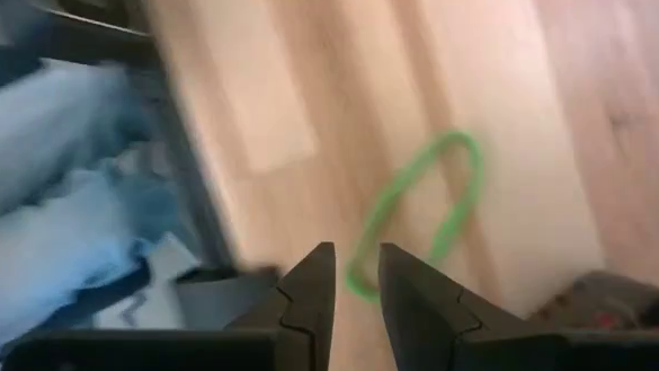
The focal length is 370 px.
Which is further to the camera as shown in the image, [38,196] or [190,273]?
[38,196]

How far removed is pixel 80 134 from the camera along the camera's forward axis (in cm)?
52.0

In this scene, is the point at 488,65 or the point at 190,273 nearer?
the point at 488,65

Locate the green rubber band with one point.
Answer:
(425, 208)

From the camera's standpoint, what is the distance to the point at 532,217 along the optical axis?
0.435ft

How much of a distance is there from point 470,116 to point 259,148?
0.278 feet

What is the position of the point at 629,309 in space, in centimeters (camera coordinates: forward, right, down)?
(11.0, 9.0, 3.7)

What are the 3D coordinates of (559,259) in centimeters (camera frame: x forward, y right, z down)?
(13.2, 8.3, 2.7)

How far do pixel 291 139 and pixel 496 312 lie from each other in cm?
10.8

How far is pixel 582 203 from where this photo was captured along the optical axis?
0.418 feet

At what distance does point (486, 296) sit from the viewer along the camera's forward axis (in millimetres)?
141

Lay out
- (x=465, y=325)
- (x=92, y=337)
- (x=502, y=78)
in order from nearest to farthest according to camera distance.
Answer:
(x=92, y=337)
(x=465, y=325)
(x=502, y=78)

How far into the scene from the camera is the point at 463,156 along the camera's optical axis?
0.136 metres

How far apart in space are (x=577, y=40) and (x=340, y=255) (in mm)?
113

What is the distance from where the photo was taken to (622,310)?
11.0 cm

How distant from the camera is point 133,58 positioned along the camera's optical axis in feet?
0.520

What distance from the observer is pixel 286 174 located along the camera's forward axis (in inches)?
6.16
